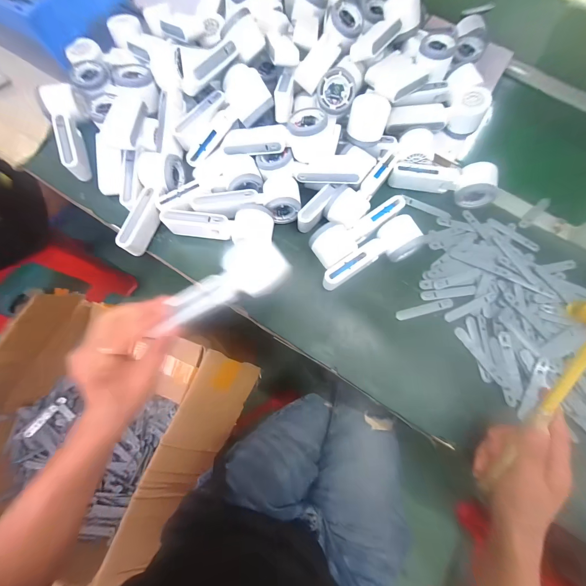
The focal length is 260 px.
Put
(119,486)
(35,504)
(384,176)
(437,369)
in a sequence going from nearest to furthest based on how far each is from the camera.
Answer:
1. (35,504)
2. (437,369)
3. (384,176)
4. (119,486)

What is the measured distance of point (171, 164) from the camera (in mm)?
399

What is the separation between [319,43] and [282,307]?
437 millimetres

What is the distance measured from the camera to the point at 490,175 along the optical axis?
16.11 inches

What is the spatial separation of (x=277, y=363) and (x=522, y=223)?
0.720m

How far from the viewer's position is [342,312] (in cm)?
39.5

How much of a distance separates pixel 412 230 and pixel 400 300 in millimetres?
106

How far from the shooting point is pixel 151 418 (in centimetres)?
63.4

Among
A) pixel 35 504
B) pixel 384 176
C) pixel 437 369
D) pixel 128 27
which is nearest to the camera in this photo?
pixel 35 504

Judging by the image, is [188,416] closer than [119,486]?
Yes

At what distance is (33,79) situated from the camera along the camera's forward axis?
19.90 inches

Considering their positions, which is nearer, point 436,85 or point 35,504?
point 35,504

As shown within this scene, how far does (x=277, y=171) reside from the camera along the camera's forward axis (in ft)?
1.346

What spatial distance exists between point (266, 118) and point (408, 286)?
35.5 centimetres

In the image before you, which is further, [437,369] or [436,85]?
[436,85]

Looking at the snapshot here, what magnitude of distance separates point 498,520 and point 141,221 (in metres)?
0.602

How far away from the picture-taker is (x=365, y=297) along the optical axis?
1.293ft

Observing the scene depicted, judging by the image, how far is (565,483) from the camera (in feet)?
0.863

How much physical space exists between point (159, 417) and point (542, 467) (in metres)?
0.712

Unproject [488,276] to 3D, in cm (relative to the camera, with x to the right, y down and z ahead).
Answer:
(31.3, -2.6, 41.2)

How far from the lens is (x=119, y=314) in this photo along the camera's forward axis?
267mm

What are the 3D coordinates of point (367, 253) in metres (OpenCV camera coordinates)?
(0.110, -0.059, 0.383)

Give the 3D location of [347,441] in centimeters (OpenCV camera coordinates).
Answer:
(9.4, 25.6, 44.5)
